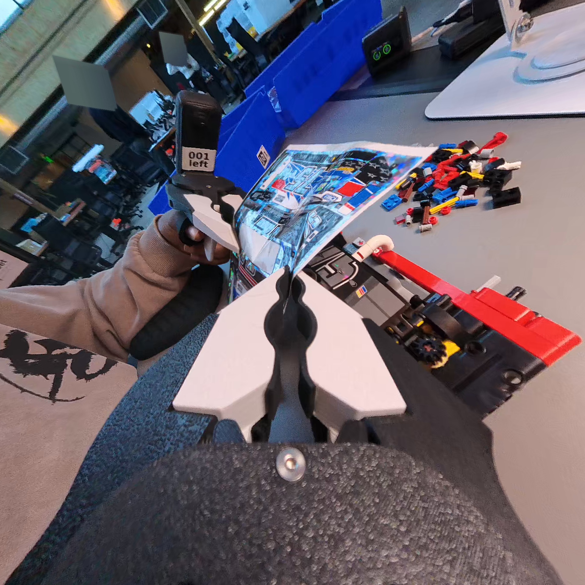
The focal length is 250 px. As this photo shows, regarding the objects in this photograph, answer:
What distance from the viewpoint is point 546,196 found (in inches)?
6.94

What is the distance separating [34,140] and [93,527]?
25.108ft

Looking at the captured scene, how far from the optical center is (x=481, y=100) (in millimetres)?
263

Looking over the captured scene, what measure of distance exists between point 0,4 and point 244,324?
309.62 inches

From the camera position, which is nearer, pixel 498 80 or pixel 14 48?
pixel 498 80

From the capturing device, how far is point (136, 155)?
3886 millimetres

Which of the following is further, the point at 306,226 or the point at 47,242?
the point at 47,242

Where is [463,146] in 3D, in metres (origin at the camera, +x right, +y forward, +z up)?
(0.166, 0.239, 0.142)

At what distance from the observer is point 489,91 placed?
265 millimetres

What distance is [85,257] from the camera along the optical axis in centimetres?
310.5

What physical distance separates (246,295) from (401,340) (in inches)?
3.16

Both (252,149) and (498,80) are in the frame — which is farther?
(252,149)

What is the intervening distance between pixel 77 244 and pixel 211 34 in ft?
16.061

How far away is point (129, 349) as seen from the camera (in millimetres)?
395

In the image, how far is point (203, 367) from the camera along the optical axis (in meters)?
0.075

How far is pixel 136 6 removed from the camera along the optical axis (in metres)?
4.721

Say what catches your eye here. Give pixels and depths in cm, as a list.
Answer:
- sheet [316,196]: 15.1 cm

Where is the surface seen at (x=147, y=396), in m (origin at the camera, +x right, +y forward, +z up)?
(-0.039, 0.066, -0.028)
